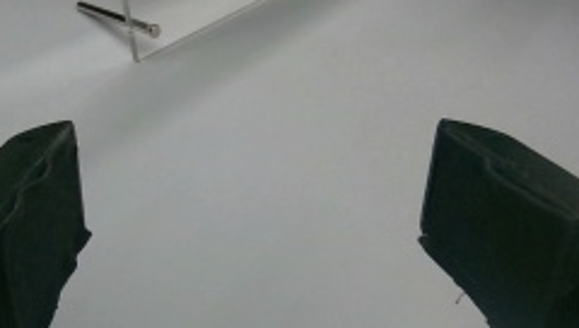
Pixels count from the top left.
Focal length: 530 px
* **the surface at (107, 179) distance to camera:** 22.8 cm
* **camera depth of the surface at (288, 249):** 22.0 cm
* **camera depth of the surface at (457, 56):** 36.4 cm
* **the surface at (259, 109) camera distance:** 28.5 cm
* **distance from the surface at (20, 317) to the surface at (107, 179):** 16.2 cm
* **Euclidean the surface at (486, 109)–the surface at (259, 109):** 13.6 cm
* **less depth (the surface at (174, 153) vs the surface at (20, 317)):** the surface at (20, 317)
